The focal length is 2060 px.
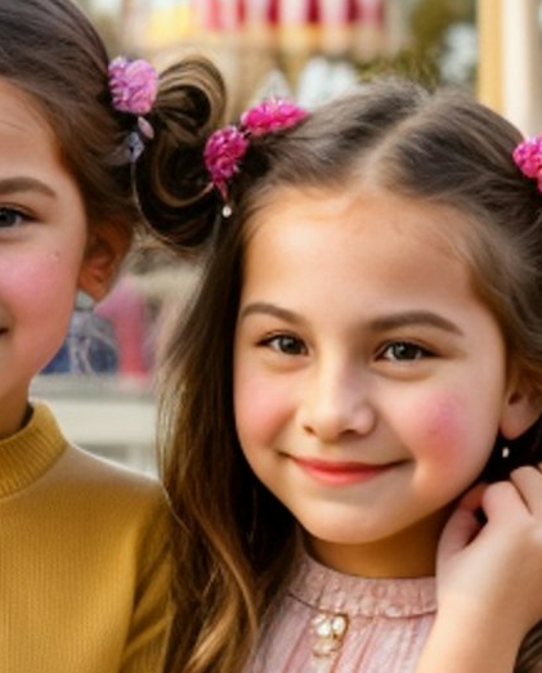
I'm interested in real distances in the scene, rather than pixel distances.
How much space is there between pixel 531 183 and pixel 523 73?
9184 millimetres

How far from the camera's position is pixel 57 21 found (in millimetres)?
1785

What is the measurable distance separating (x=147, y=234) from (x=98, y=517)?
271 millimetres

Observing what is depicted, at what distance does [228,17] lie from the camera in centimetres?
2008

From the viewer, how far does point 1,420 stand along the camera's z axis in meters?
1.79

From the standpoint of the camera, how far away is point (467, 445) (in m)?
1.67

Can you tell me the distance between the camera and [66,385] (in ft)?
22.5

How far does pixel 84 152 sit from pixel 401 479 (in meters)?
0.39

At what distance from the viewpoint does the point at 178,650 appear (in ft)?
5.91

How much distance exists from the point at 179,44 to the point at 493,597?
2.39ft

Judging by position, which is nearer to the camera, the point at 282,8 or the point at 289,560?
the point at 289,560

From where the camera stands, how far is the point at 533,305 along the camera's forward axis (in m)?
1.75

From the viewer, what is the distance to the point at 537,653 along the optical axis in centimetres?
168

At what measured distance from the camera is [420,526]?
1768mm

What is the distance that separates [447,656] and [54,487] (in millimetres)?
397

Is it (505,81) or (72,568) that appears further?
(505,81)

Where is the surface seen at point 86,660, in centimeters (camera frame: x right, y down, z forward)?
(-16, 27, 175)

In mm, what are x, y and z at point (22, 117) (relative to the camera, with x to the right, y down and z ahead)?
(-205, -181, 1691)

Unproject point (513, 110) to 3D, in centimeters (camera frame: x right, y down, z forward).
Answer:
(124, -117, 1070)

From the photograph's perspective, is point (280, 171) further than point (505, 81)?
No

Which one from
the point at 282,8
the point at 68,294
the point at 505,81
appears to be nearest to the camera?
the point at 68,294

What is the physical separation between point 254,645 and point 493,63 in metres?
9.49

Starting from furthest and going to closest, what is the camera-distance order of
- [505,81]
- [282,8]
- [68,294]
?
[282,8]
[505,81]
[68,294]
